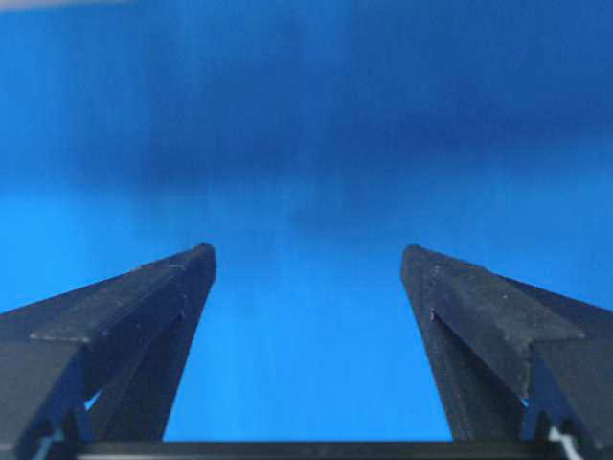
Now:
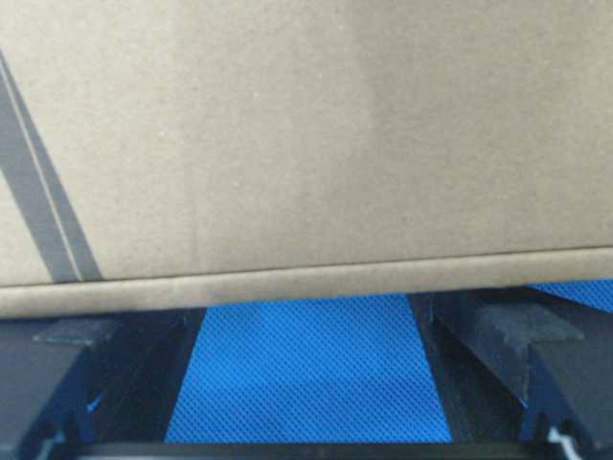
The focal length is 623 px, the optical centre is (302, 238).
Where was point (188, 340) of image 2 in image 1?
on the gripper
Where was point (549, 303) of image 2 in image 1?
on the gripper
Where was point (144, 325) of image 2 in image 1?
on the gripper
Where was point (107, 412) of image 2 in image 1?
on the gripper
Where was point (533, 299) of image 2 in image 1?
on the gripper
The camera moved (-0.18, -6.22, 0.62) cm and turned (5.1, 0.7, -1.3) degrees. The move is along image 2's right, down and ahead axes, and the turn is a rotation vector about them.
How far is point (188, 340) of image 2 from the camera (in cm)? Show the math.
Match in image 1: it moves with the camera, so can't triangulate
Depth by eye: about 14.3 cm
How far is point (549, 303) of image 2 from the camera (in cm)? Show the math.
Match in image 1: it moves with the camera, so can't triangulate
Depth by eye: about 10.9 cm
